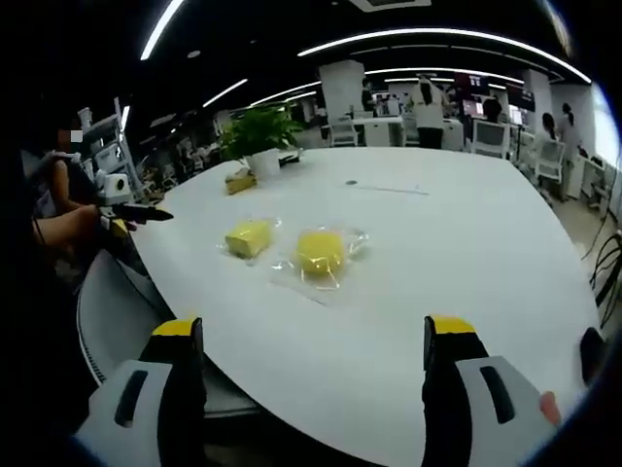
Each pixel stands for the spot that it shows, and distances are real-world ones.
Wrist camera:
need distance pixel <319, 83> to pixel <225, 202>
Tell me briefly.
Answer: roughly 530.8cm
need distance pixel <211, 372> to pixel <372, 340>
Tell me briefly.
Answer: roughly 21.5cm
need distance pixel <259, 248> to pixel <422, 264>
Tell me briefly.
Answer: roughly 31.0cm
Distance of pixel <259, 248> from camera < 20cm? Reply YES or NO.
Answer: NO
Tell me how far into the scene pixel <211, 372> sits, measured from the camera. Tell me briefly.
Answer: 20.2cm, roughly.
